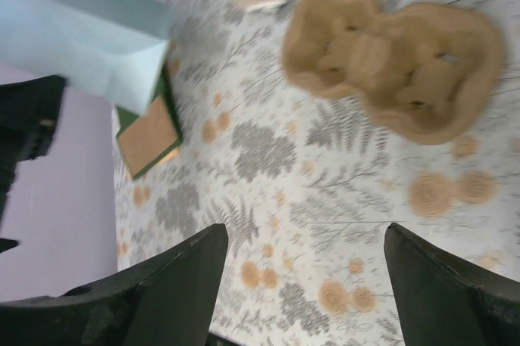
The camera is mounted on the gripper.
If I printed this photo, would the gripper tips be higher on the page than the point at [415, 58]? No.
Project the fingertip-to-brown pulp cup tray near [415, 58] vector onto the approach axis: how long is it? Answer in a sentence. The brown pulp cup tray lies ahead of the gripper tips, along the gripper axis, by 20.6 cm.
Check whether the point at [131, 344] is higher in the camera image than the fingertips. No.
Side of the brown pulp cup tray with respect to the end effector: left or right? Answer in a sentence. To center on the brown pulp cup tray, the arm must translate right.
